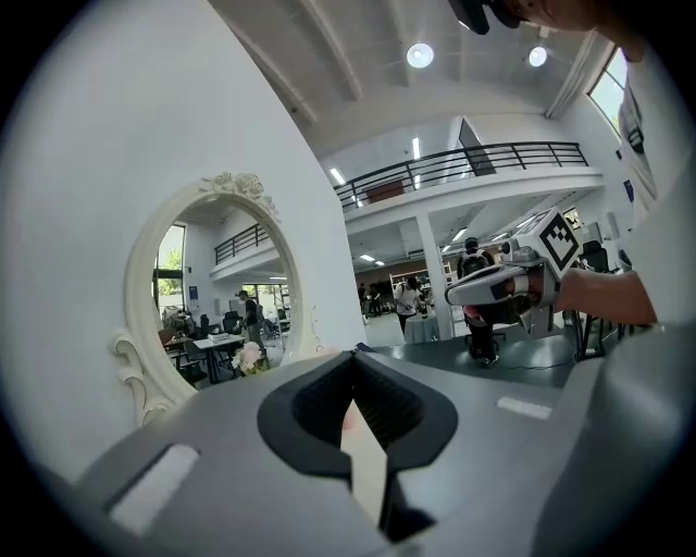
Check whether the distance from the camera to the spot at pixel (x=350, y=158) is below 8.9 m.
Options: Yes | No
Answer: Yes
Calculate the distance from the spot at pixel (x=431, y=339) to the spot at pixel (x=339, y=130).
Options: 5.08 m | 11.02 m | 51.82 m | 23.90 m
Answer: 5.08 m
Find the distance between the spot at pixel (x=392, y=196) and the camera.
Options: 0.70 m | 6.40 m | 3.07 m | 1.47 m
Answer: 3.07 m
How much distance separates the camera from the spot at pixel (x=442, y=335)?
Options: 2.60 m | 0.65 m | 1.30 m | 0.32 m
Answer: 2.60 m
